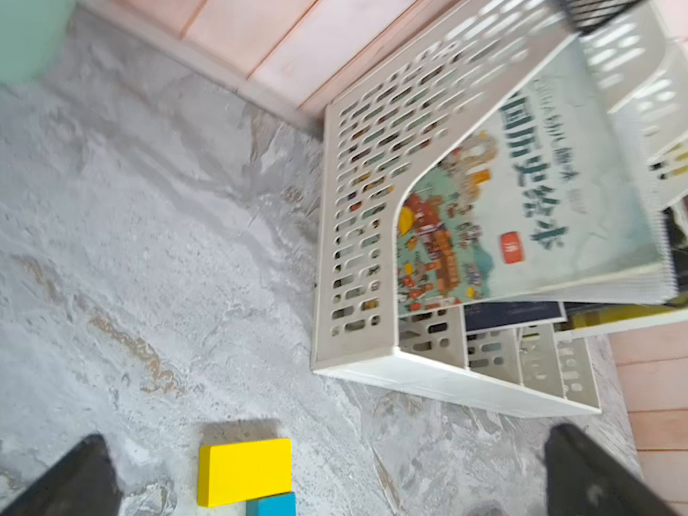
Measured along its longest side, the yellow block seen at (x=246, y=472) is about 6 cm.
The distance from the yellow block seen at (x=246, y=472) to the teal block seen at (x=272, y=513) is 3 cm.
